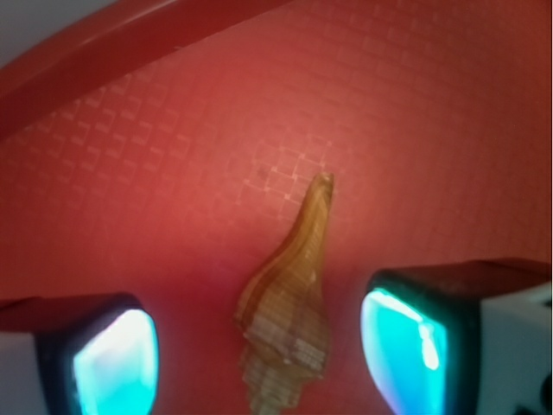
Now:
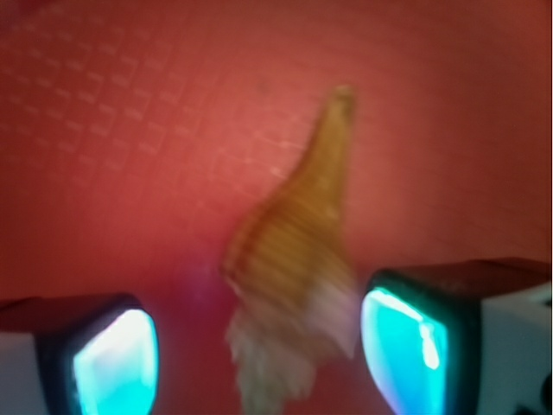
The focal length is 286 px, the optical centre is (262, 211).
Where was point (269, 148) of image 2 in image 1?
[267, 219]
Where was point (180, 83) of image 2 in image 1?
[198, 169]
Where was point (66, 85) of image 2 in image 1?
[106, 169]
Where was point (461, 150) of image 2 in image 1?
[418, 216]
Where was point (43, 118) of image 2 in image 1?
[89, 196]
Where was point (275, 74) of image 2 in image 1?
[271, 162]
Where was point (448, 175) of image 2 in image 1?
[407, 236]
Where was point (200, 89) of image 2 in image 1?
[213, 174]
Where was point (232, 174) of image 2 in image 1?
[239, 240]
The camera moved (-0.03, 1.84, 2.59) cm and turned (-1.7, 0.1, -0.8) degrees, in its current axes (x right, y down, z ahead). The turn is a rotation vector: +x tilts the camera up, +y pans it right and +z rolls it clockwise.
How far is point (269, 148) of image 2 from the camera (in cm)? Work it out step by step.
In image 1: (267, 219)
Lens distortion: small
Corrected for the turn = (267, 219) rotated by (1.7, -0.1, 0.8) degrees = (266, 211)
Disparity in y = 211 − 148 = 63 px
Pixels from centre = 211 − 211 = 0 px
Depth = (focal length × move down − pixels from centre × move ahead) / disparity = (286 × 1.84 − 0 × 2.59) / 63 = (526.24 − 0) / 63 = 526.24 / 63 = 8.4 cm
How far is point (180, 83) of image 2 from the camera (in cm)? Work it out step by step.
In image 1: (198, 169)
Lens distortion: small
Corrected for the turn = (198, 169) rotated by (1.7, -0.1, 0.8) degrees = (198, 159)
Disparity in y = 159 − 83 = 76 px
Pixels from centre = 159 − 211 = -52 px
Depth = (focal length × move down − pixels from centre × move ahead) / disparity = (286 × 1.84 − (-52) × 2.59) / 76 = (526.24 − (-134.68)) / 76 = 660.92 / 76 = 8.7 cm
